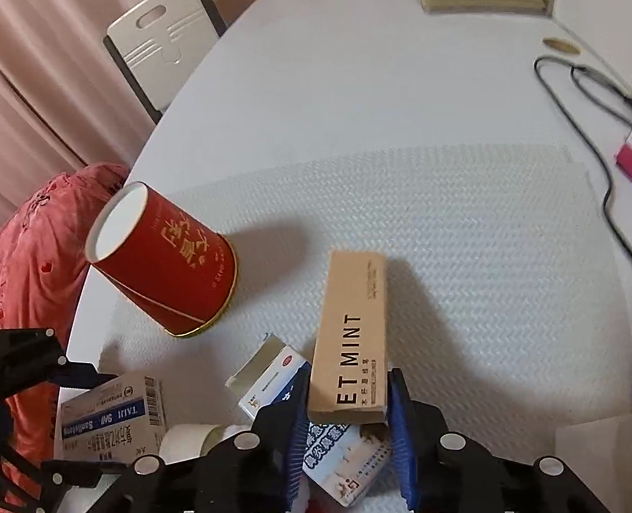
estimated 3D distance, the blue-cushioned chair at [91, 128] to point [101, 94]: Not in view.
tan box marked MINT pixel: [354, 330]
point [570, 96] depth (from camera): 20.6 cm.
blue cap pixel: Blue cap not visible.
